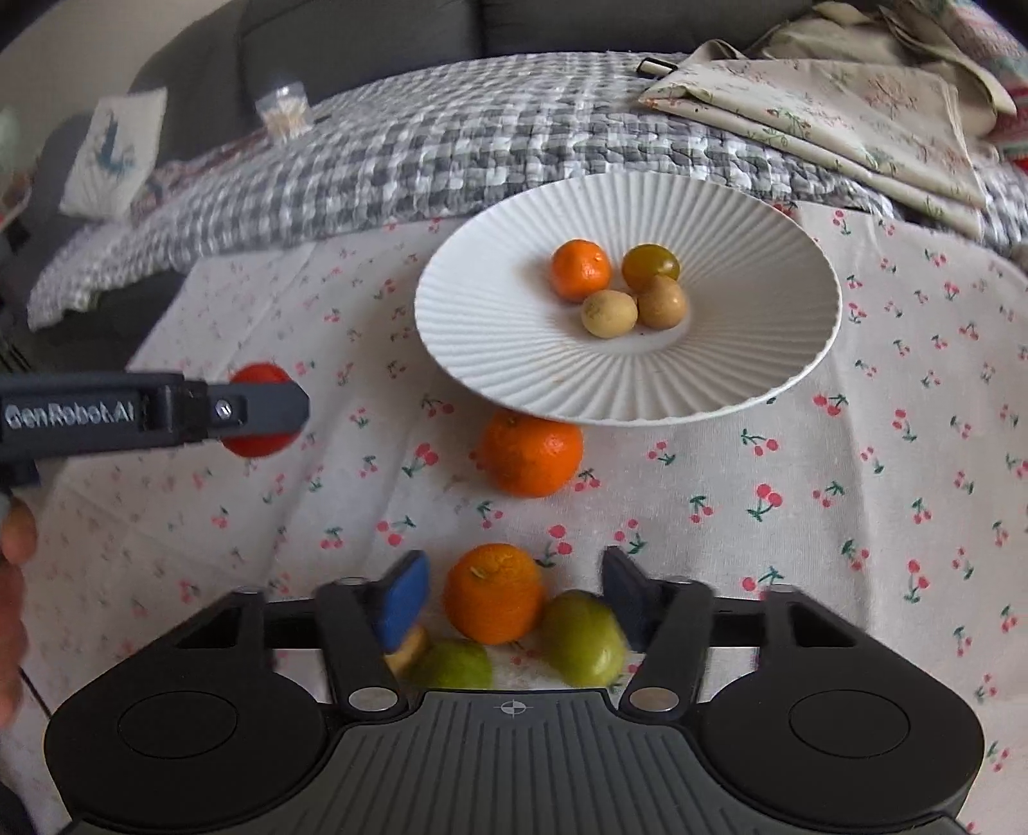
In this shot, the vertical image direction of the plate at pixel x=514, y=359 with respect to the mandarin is up.
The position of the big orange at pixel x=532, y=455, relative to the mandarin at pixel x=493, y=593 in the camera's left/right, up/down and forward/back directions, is 1.4 centimeters to the right, 4.5 centimeters up and 3.0 centimeters forward.
